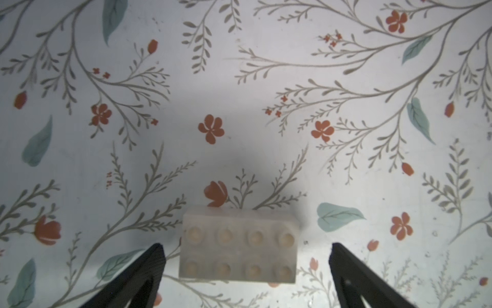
Measure how far the white brick is from the gripper's fingertips. Measure in mm. No need to be exact.
7 mm
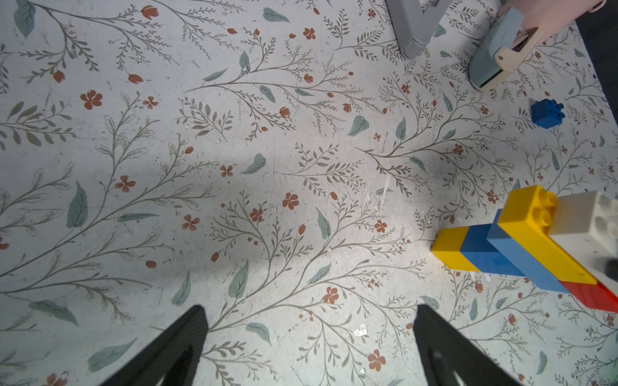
Measure how far the blue block is from the gripper's fingertips.
1: 181 mm 2: 358 mm
1: 181 mm
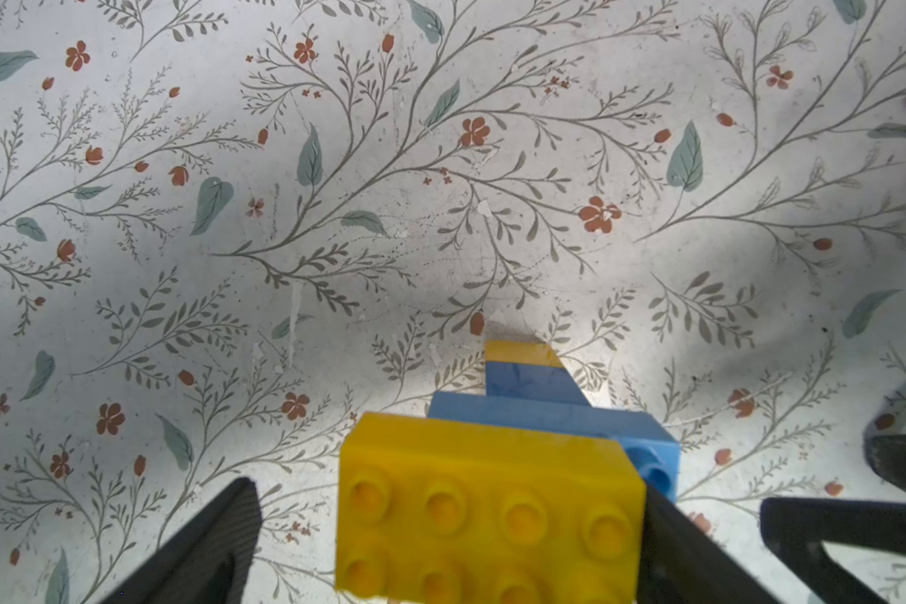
Measure how far the yellow brick near (482, 539) is from the gripper's fingertips. Measure in mm. No need to be exact.
18 mm
